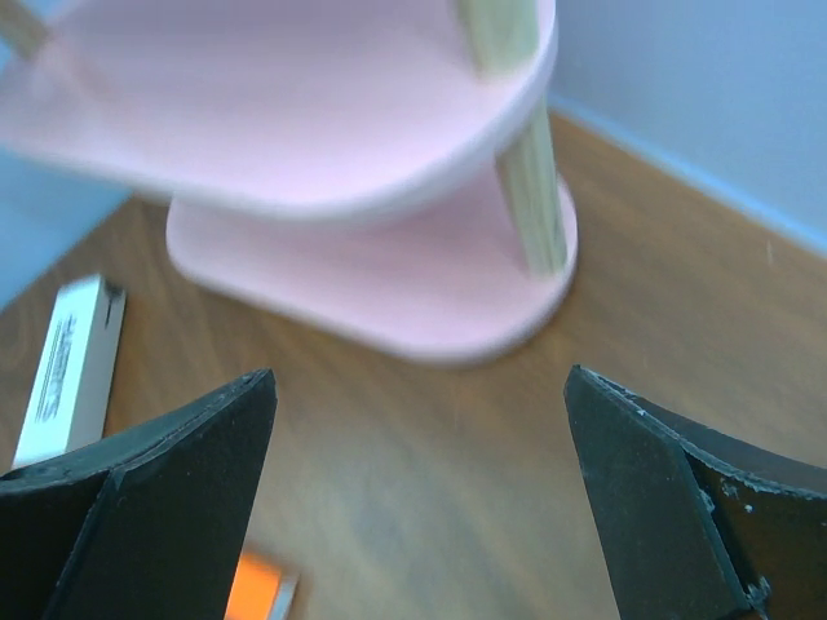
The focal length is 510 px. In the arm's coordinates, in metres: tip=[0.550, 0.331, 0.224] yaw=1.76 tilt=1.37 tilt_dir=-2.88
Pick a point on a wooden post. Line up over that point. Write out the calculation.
Wooden post: pixel (32, 31)
Going straight down, the gripper lands at: (520, 488)
Gap right in the picture ≈ -0.291 m
Gap up in the picture ≈ 0.295 m
Picture right, in the arm's axes = (cos(yaw), sin(yaw)) = (cos(1.76), sin(1.76)) = (-0.188, 0.982)
Picture up, in the arm's axes = (-sin(yaw), cos(yaw)) = (-0.982, -0.188)
Move = gap right × picture right + gap up × picture up = -0.291 × (-0.188, 0.982) + 0.295 × (-0.982, -0.188) = (-0.235, -0.341) m
Goal = tip + move = (0.550, 0.331) + (-0.235, -0.341) = (0.315, -0.010) m
Distance to move = √((-0.235)² + (-0.341)²) = 0.414 m
Lined up before the move (within 0.02 m)? 0.414 ≥ 0.02, so no
